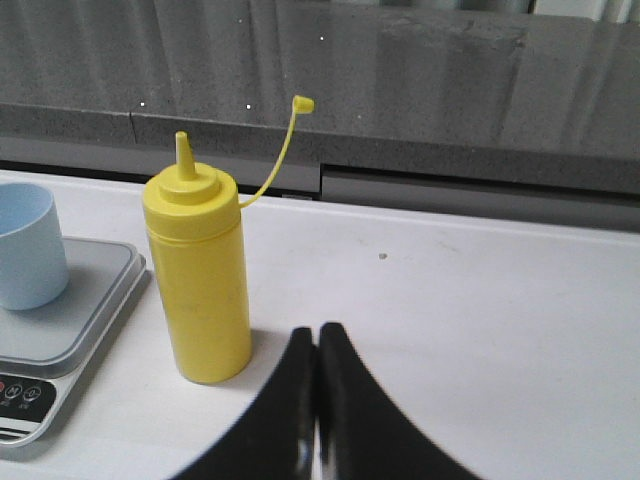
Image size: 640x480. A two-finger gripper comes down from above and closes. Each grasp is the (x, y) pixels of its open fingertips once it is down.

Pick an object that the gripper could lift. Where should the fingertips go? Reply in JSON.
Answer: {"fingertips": [[121, 190], [250, 171]]}

